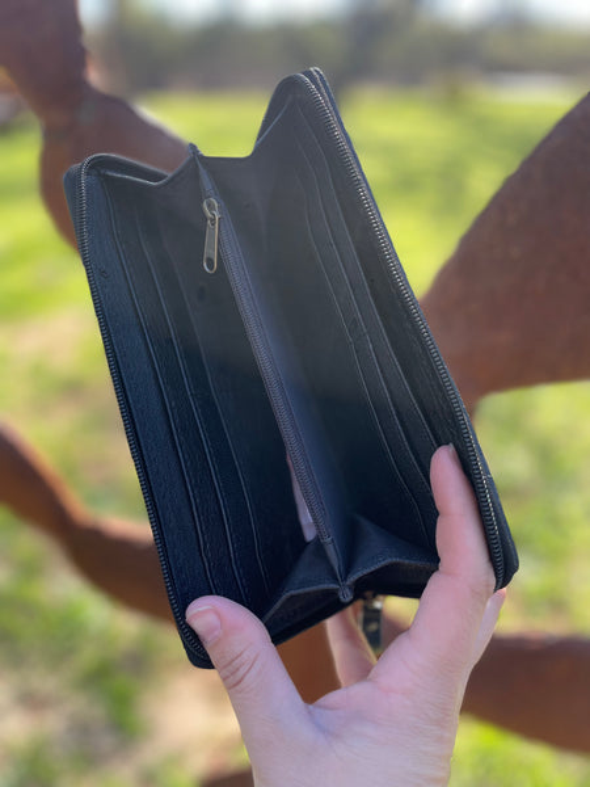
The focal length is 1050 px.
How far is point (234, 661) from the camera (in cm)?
34.7
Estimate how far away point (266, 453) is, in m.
0.428
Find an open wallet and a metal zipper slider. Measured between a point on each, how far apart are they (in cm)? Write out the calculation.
Open wallet: pixel (275, 373), depth ≈ 36.7 cm
Metal zipper slider: pixel (211, 235), depth ≈ 37.1 cm
Gap in the image plane ≈ 5.4 cm
Depth gap = 37.1 - 36.7 = 0.4 cm
Total distance = sqrt(gap in the image plane^2 + depth gap^2) = sqrt(5.4^2 + 0.4^2) = 5.4 cm
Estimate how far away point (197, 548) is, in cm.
38.0
